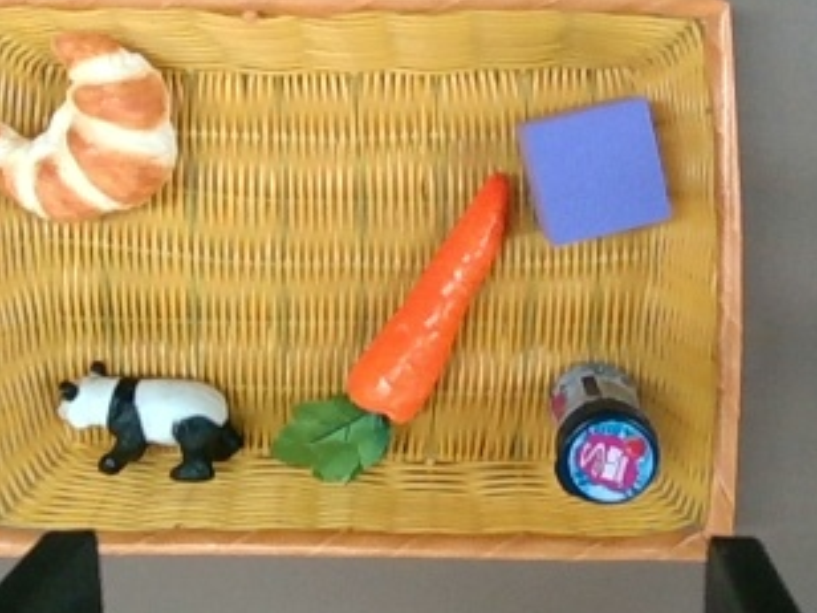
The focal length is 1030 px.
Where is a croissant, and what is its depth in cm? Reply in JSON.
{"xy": [102, 155], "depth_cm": 50.4}
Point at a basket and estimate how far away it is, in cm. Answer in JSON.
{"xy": [343, 118], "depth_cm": 55.2}
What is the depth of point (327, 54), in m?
0.53
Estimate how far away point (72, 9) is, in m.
0.49
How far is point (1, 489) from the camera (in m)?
0.53
